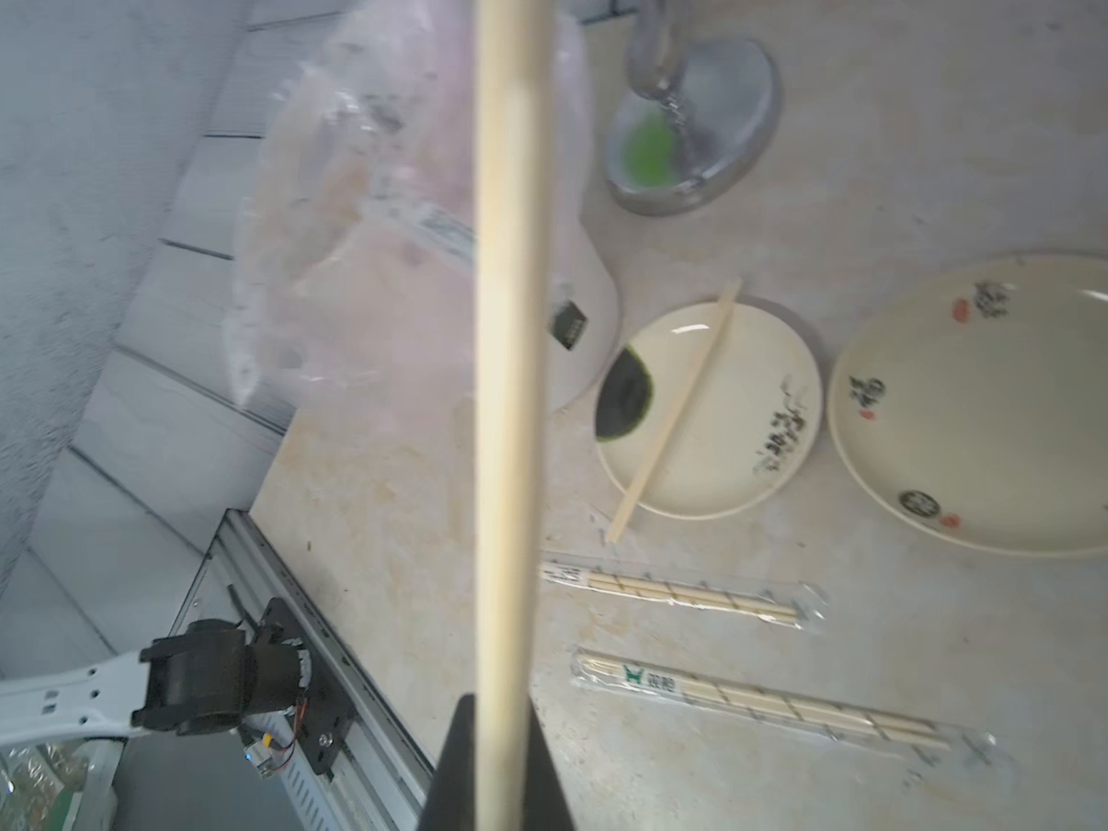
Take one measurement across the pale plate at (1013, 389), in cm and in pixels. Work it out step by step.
True size ~ 15.2 cm
Opposite edges: (1010, 257), (1010, 552)
Size in the image = 552 - 257 = 295 px
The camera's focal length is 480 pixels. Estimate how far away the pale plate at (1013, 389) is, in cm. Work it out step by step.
Distance from the camera = focal length * true size / size in the image = 480 * 15.2 / 295 = 24.7 cm
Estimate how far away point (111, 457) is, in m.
0.589
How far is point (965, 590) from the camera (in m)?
0.246
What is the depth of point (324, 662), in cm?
49.4
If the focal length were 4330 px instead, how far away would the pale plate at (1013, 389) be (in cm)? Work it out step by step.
Distance from the camera = focal length * true size / size in the image = 4330 * 15.2 / 295 = 223.1 cm
